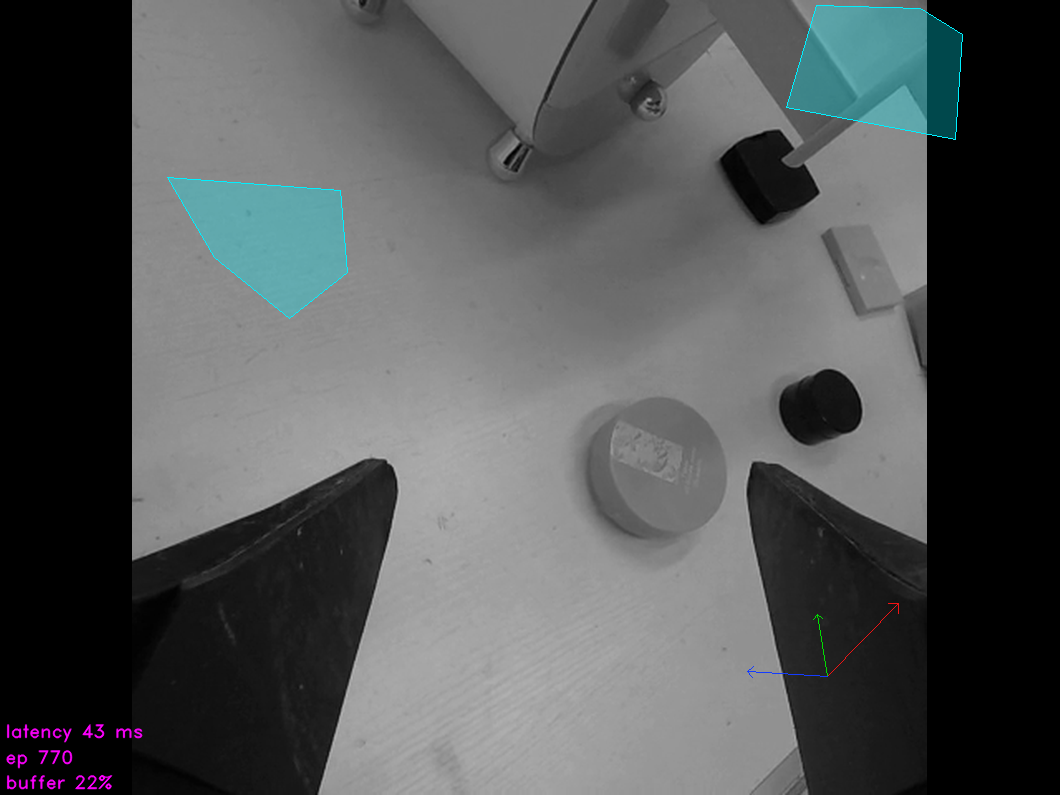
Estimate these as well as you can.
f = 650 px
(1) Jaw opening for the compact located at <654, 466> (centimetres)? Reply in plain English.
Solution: That'd be about 7.9cm.
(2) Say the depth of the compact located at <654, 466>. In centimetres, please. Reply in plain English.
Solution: 35.0cm from the camera.
